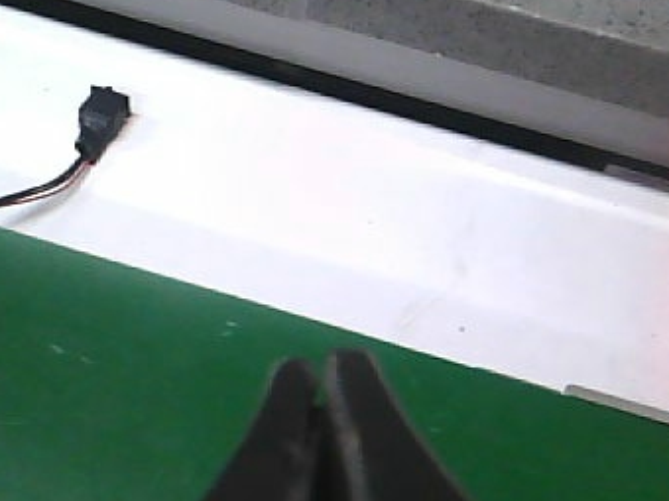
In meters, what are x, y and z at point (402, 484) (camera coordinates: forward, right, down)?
(0.084, 0.006, 0.020)

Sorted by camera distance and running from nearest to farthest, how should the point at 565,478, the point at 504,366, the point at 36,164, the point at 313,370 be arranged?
1. the point at 313,370
2. the point at 565,478
3. the point at 504,366
4. the point at 36,164

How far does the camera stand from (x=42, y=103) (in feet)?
1.622

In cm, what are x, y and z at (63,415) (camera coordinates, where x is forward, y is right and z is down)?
(32.7, -9.0, 5.4)

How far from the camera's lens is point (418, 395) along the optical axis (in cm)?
34.5

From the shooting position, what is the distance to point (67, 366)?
0.336 metres

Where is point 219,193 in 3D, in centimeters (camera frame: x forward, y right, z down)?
(47.3, -5.6, -2.8)

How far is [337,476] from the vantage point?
0.291 feet

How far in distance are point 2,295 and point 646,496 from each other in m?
0.232

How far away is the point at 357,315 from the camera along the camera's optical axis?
1.448 ft

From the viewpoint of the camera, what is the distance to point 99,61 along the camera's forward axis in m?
0.516

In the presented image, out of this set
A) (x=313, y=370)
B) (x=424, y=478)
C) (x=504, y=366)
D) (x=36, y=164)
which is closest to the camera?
(x=424, y=478)

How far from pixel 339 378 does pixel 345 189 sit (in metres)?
0.380

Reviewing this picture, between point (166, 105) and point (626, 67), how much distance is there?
231 millimetres

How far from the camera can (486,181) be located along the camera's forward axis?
498mm

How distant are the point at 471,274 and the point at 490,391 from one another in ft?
0.393

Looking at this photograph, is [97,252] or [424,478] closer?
[424,478]

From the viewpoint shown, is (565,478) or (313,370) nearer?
(313,370)

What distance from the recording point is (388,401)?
3.88 inches

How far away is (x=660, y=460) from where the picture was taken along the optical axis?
34.3 cm

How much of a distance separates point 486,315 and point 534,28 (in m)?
0.133

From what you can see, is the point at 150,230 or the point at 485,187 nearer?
the point at 150,230

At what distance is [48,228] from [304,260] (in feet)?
0.393
